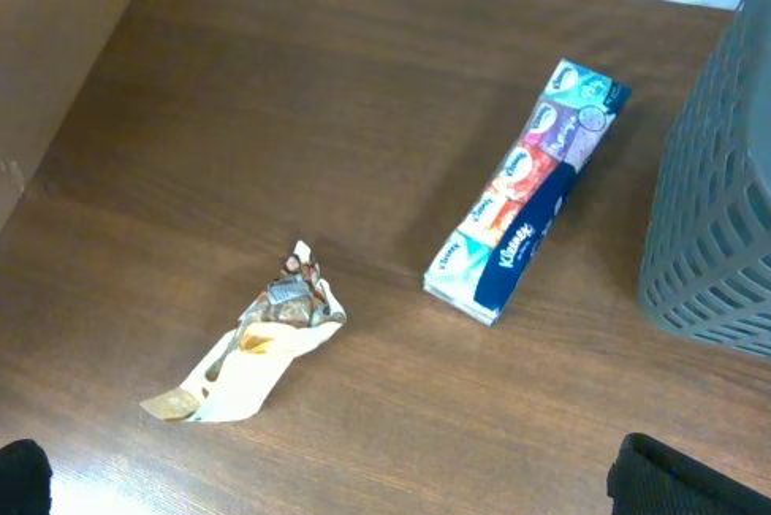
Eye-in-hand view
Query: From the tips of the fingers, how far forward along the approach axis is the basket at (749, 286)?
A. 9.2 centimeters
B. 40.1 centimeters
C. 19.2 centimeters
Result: C. 19.2 centimeters
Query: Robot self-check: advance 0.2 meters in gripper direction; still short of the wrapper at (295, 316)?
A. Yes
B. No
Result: A. Yes
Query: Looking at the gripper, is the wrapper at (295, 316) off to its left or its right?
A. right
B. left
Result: B. left
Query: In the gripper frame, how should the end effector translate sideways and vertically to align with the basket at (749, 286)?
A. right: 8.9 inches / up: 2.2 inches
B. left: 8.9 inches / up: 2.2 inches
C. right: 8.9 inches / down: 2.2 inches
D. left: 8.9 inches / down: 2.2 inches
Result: C. right: 8.9 inches / down: 2.2 inches
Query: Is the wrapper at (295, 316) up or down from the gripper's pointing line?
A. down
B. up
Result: A. down
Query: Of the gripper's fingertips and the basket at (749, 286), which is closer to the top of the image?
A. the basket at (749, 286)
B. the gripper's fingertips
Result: A. the basket at (749, 286)
